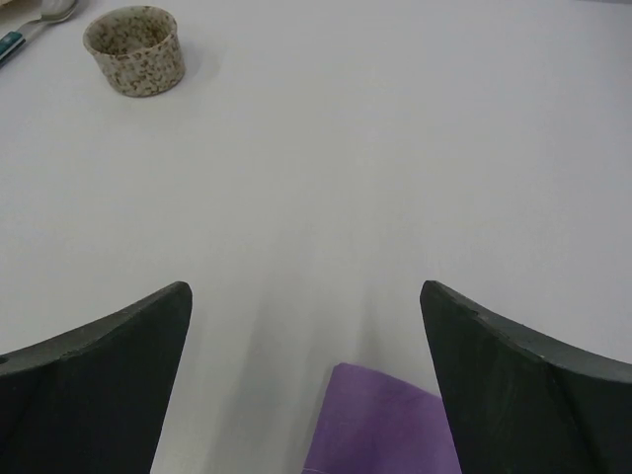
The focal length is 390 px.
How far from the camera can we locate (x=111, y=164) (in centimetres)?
28.5

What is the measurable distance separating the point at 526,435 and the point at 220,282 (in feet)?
0.603

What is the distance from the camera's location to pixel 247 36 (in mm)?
379

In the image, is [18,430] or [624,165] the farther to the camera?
[624,165]

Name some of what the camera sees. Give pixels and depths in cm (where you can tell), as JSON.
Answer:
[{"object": "purple placemat", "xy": [380, 424], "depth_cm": 18.5}, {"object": "cup", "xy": [135, 49]}]

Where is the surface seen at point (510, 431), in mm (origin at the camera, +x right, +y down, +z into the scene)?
(44, 43, 86)

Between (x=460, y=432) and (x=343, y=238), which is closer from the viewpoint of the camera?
(x=460, y=432)

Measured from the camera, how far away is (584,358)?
0.270 ft

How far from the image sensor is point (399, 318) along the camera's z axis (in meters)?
0.221

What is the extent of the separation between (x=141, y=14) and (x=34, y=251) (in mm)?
216

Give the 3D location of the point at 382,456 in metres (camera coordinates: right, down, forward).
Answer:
(0.031, 0.100, 0.178)

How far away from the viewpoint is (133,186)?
273 mm

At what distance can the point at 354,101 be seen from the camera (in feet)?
1.069

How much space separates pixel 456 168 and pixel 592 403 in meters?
0.245

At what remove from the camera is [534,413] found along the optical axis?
7.6 centimetres

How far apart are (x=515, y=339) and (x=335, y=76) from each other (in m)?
0.305

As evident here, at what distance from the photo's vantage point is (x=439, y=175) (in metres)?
0.281

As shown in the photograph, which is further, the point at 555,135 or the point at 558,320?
the point at 555,135
